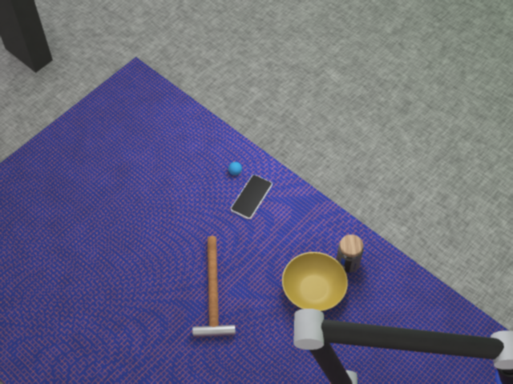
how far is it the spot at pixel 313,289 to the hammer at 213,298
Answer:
Around 0.27 metres, point to point.
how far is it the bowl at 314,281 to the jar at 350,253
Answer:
Around 0.14 metres, point to point.
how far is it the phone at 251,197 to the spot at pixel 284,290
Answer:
Around 0.33 metres, point to point.
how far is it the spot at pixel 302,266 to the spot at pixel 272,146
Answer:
Around 1.31 metres, point to point.
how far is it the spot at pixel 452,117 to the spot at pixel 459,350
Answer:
Around 2.03 metres, point to point.
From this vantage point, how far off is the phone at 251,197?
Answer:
I'd say 2.38 metres.
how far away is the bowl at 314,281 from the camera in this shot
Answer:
The bowl at 314,281 sits about 2.24 metres away.
